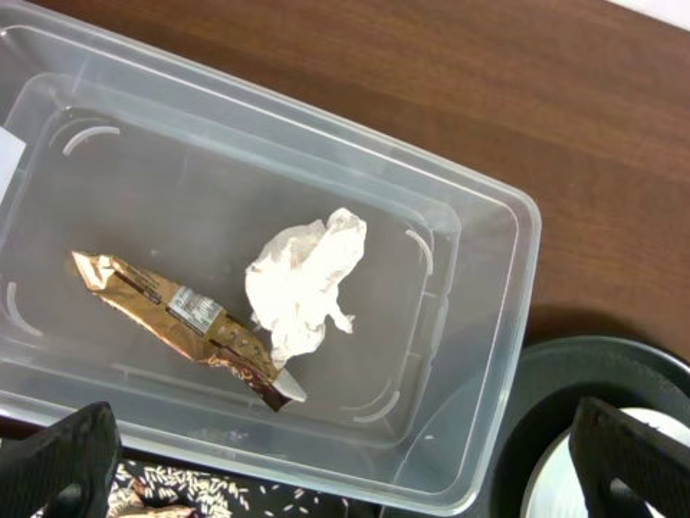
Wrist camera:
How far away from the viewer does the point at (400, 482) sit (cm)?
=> 26.4 centimetres
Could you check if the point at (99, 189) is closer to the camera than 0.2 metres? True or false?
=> false
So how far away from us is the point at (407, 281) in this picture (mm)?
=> 361 millimetres
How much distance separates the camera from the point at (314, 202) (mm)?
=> 349 millimetres
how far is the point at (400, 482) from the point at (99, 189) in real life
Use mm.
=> 271 millimetres
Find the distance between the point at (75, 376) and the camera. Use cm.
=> 30.3 centimetres
